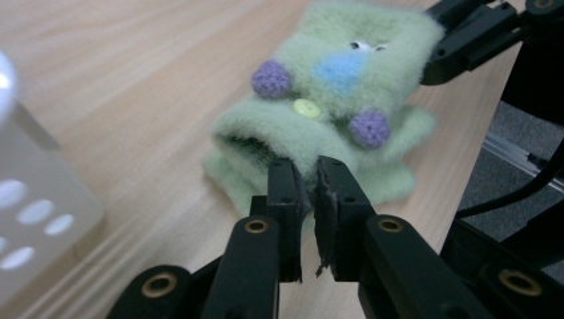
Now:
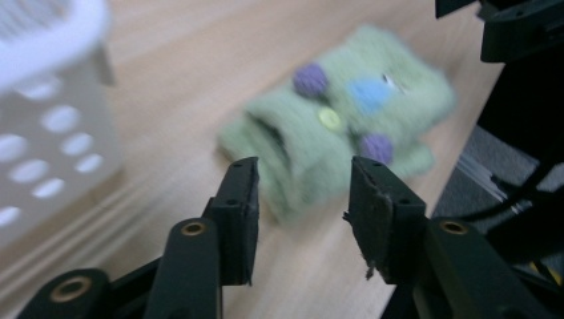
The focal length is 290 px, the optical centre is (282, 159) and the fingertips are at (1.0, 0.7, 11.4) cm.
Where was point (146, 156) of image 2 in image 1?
[130, 201]
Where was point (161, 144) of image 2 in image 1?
[144, 186]
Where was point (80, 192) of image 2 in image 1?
[61, 250]
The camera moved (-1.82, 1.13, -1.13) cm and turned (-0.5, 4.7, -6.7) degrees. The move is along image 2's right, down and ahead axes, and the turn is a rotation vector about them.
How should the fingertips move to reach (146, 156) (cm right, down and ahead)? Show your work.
Match in image 1: (130, 201)
Lens distortion: small
With the camera's turn undone = (130, 201) rotated by (0.5, -4.7, 6.7) degrees = (94, 180)
Parallax in x = 94 - 146 = -52 px
Pixels from centre = 94 - 282 = -188 px
Depth = (focal length * move right - pixels from centre * move ahead) / parallax = (290 * (-1.82) - (-188) * (-1.13)) / (-52) = (-527.8 - 212.44) / (-52) = -740.24 / (-52) = 14.2 cm
Right of the camera = (x - centre x) * depth / focal length = (146 - 282) * 14.2 / 290 = -6.7 cm
Down from the camera = (y - centre y) * depth / focal length = (156 - 159) * 14.2 / 290 = -0.1 cm
Offset = (right, down, depth) - fingertips = (-6.7, -0.1, 14.2) - (1.0, 0.7, 11.4) = (-7.7, -0.8, 2.8) cm
Between the fingers? no
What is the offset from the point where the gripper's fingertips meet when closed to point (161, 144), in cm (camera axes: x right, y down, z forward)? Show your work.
Match in image 1: (144, 186)
Lens distortion: small
With the camera's turn undone = (144, 186) rotated by (0.5, -4.7, 6.7) degrees = (111, 166)
Parallax in x = 111 - 161 = -50 px
Pixels from centre = 111 - 282 = -171 px
Depth = (focal length * move right - pixels from centre * move ahead) / parallax = (290 * (-1.82) - (-171) * (-1.13)) / (-50) = (-527.8 - 193.23) / (-50) = -721.03 / (-50) = 14.4 cm
Right of the camera = (x - centre x) * depth / focal length = (161 - 282) * 14.4 / 290 = -6.0 cm
Down from the camera = (y - centre y) * depth / focal length = (144 - 159) * 14.4 / 290 = -0.7 cm
Offset = (right, down, depth) - fingertips = (-6.0, -0.7, 14.4) - (1.0, 0.7, 11.4) = (-7.0, -1.4, 3.0) cm
Between the fingers? no
